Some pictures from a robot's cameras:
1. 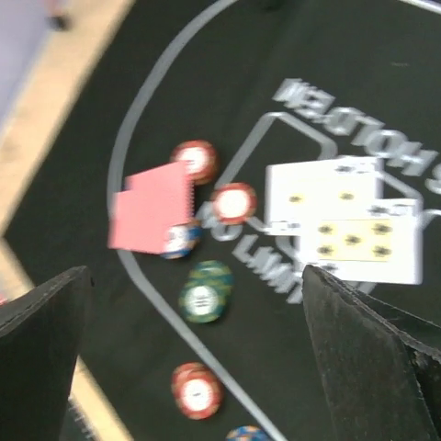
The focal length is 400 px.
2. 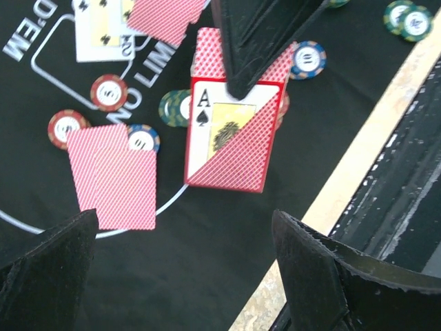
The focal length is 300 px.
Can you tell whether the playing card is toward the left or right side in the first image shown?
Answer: Right
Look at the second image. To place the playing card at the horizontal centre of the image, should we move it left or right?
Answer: Right
